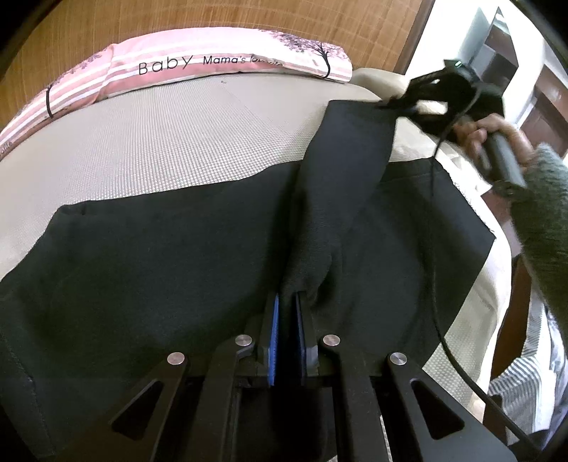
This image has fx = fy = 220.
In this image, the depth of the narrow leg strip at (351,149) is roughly 211 millimeters.
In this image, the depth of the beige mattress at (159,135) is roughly 193 millimeters.
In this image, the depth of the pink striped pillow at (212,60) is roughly 267 millimeters.
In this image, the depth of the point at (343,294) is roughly 144 millimeters.
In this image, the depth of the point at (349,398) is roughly 46 millimeters.
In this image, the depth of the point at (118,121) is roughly 194 millimeters.
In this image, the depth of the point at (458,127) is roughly 166 millimeters.
